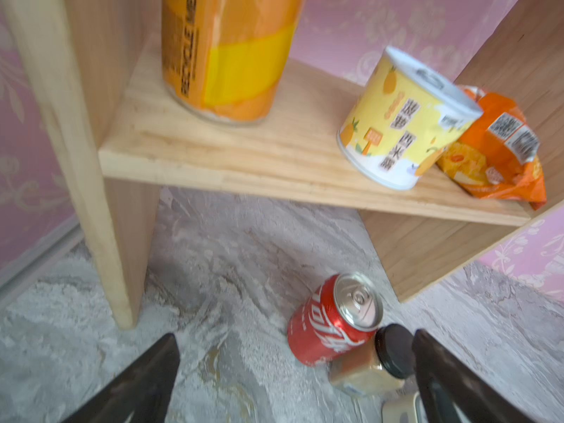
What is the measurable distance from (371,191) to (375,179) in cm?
1.2

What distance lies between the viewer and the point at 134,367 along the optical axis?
0.078m

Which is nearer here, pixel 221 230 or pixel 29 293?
pixel 29 293

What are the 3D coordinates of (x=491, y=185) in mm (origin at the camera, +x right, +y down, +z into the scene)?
(178, -20, 190)

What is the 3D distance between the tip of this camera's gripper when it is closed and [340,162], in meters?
0.111

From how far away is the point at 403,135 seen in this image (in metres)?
0.142

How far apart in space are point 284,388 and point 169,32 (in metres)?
0.305

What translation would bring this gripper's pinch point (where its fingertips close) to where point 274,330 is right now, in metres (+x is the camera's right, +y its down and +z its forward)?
(-0.014, 0.089, 0.202)

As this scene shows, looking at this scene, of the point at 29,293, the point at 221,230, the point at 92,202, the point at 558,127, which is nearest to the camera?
the point at 92,202

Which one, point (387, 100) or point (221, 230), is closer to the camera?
point (387, 100)

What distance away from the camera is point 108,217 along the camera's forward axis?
0.132 metres

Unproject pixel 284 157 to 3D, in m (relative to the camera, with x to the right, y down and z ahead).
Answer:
(0.002, -0.031, 0.144)

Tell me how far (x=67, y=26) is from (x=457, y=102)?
0.173m

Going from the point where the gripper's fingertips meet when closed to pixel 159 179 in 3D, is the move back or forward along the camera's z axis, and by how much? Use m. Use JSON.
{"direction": "forward", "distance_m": 0.022}

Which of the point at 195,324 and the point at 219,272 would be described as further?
the point at 219,272

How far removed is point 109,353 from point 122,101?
8.90 inches

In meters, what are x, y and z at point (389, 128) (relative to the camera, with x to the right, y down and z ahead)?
(0.067, -0.049, 0.144)

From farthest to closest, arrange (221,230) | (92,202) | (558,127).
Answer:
1. (221,230)
2. (558,127)
3. (92,202)

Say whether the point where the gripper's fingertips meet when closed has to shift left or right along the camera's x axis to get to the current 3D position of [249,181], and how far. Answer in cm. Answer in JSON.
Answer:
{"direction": "left", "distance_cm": 2.3}

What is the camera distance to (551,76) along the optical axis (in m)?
0.218

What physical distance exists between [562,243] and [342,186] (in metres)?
0.651

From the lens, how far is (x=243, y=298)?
1.014ft

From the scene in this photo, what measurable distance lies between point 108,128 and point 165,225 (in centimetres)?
24.7

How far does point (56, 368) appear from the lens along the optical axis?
0.220m

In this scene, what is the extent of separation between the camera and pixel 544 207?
0.226 m

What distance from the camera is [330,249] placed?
0.410 meters

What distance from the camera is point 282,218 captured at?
42.0 centimetres
